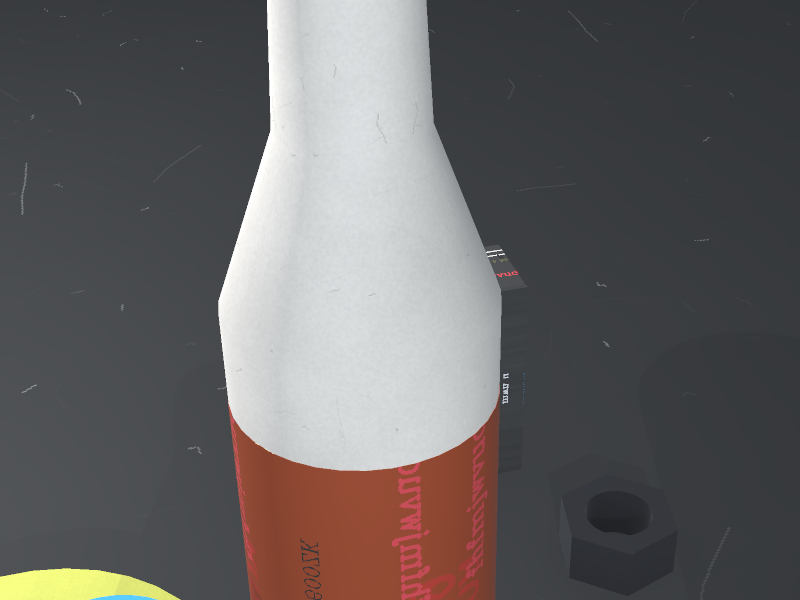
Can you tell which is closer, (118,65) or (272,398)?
(272,398)

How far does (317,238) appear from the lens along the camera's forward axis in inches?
9.66

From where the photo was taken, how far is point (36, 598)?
0.36m

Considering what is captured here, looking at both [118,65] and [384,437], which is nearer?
[384,437]

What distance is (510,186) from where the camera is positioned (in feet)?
2.03

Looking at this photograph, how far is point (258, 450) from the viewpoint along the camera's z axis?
271 mm

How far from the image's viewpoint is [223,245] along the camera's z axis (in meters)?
0.58

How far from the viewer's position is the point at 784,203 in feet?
1.97

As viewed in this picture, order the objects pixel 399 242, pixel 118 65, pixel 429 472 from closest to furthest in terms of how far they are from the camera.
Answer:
pixel 399 242 < pixel 429 472 < pixel 118 65

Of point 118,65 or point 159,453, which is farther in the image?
point 118,65

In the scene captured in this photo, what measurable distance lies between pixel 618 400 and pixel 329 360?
24.3 cm

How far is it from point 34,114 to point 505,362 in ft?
1.28

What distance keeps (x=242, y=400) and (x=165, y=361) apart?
239 mm

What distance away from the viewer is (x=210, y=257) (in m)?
0.57

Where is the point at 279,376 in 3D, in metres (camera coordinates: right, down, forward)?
(-0.024, 0.015, 0.255)

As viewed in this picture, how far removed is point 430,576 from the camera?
28.2 centimetres

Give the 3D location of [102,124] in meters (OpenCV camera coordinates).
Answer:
(-0.158, -0.093, 0.692)

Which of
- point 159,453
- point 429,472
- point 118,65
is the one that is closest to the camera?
point 429,472

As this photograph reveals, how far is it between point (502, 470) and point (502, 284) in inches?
2.84

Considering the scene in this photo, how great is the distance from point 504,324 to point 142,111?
0.36 meters

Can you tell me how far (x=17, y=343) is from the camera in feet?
1.69

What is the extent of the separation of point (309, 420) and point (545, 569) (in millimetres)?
166

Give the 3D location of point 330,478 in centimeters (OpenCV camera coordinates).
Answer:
(-1.4, 3.6, 26.4)
